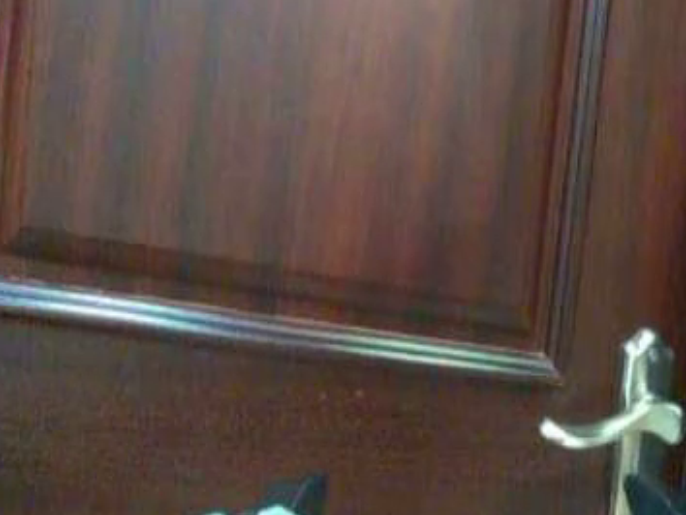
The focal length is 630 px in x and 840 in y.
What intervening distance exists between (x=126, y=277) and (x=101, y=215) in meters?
0.036

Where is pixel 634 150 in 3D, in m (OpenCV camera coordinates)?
(0.234, -0.065, 0.475)

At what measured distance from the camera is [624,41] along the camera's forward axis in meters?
0.472

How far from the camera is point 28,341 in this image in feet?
1.519

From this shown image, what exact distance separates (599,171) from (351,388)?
0.760 ft

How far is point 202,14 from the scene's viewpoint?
1.520 ft

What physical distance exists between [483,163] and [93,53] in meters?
0.277

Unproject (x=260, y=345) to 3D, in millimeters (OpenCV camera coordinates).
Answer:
(-56, 47, 468)

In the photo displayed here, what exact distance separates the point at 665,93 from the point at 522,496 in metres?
0.268

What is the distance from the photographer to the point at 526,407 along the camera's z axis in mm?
475

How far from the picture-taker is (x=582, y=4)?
0.471m

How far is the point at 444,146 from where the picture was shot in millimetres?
471

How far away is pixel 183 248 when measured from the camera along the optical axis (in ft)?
1.536

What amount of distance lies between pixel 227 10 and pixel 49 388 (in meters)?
0.230

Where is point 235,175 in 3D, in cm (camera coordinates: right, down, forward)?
(-7.3, -4.4, 46.7)

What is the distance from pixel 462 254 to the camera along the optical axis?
0.474m

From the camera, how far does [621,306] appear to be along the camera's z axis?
478 mm

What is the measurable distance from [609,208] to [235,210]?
11.26 inches
